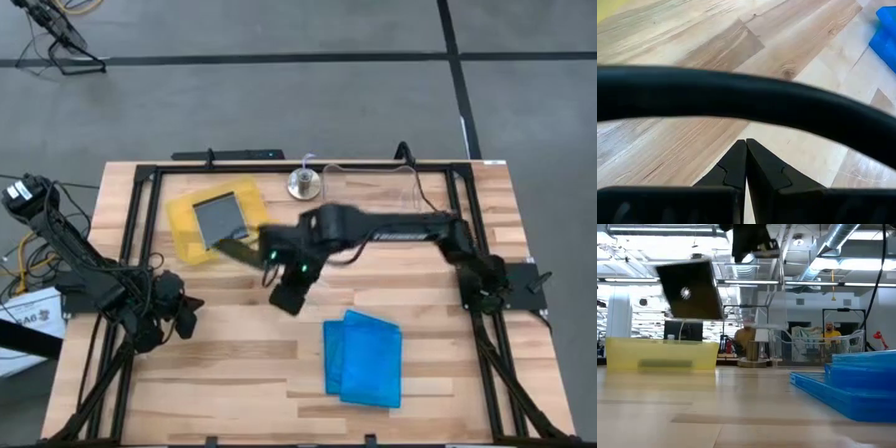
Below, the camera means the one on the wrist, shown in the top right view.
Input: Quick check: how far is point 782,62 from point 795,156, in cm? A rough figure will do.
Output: 10
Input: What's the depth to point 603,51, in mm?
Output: 128
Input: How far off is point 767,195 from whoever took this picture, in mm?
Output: 67
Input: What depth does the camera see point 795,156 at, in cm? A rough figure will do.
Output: 18
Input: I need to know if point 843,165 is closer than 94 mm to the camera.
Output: no
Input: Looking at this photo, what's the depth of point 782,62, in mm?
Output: 218
